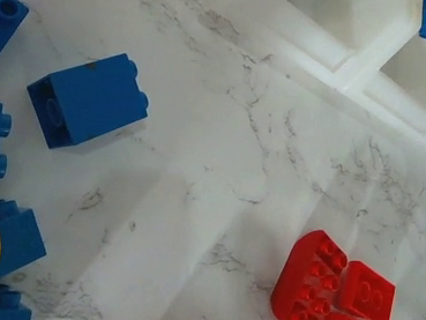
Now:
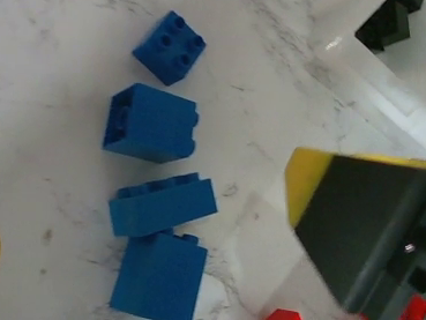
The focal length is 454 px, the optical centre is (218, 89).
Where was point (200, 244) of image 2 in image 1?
[46, 281]
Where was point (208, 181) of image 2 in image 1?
[30, 215]
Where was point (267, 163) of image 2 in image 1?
[146, 154]
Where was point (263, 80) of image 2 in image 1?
[138, 43]
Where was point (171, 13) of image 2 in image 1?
out of view
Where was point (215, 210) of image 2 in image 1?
[43, 253]
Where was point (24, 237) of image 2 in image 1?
out of view
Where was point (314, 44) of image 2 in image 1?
out of view
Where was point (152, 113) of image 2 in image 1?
out of view
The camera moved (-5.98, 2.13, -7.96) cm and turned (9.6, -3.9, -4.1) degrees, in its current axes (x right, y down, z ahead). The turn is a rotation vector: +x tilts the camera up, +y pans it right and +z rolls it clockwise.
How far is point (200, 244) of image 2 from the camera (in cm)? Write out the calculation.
Same point in image 1: (46, 281)
Lens distortion: small
Without the rotation = (46, 281) rotated by (-9.6, 3.9, 4.1) degrees = (50, 359)
Disparity in x = 50 − 200 = -150 px
Pixels from centre = 50 − 218 = -168 px
Depth = (focal length × move right − pixels from centre × move ahead) / disparity = (454 × (-5.98) − (-168) × (-7.96)) / (-150) = (-2714.92 − 1337.28) / (-150) = -4052.2 / (-150) = 27.0 cm
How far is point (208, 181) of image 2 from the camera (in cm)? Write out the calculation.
Same point in image 1: (30, 215)
Lens distortion: small
Without the rotation = (30, 215) rotated by (-9.6, 3.9, 4.1) degrees = (44, 283)
Disparity in x = 44 − 208 = -164 px
Pixels from centre = 44 − 218 = -174 px
Depth = (focal length × move right − pixels from centre × move ahead) / disparity = (454 × (-5.98) − (-174) × (-7.96)) / (-164) = (-2714.92 − 1385.04) / (-164) = -4099.96 / (-164) = 25.0 cm
